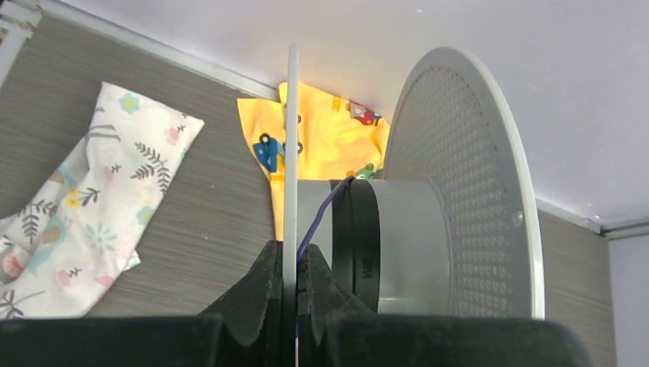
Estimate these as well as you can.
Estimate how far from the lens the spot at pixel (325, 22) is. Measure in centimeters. 53.1 cm or so.
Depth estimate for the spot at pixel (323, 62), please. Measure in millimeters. Roughly 599 mm.
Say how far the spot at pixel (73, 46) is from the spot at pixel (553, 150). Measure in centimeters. Straight line: 73.7 cm.
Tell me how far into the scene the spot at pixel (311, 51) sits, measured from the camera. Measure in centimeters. About 58.4 cm.
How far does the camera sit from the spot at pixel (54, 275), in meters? 0.416 m from the camera.
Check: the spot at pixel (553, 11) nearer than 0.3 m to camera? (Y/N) N
